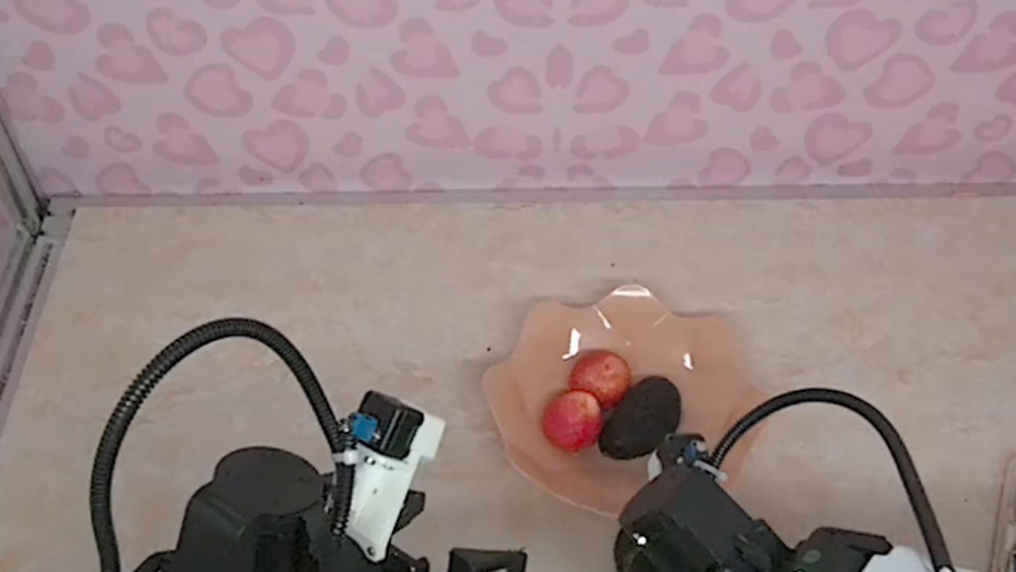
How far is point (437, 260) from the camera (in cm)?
118.1
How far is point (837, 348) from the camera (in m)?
1.103
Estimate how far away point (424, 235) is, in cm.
120.1
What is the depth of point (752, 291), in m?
1.152
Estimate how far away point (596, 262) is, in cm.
117.5
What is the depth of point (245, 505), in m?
0.557
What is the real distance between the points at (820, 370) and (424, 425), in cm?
55.4
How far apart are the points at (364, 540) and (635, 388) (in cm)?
41.6
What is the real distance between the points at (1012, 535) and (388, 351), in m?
0.591
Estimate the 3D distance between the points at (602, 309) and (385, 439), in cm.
46.3
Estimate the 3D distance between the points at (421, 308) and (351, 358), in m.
0.092
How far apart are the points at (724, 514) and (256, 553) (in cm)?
28.6
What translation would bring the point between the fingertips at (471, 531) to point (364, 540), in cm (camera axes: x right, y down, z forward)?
-6.1, -1.3, -8.5
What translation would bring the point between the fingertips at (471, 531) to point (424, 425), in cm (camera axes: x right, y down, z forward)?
-2.6, -8.1, -8.6
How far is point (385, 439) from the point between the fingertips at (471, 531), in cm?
13.8
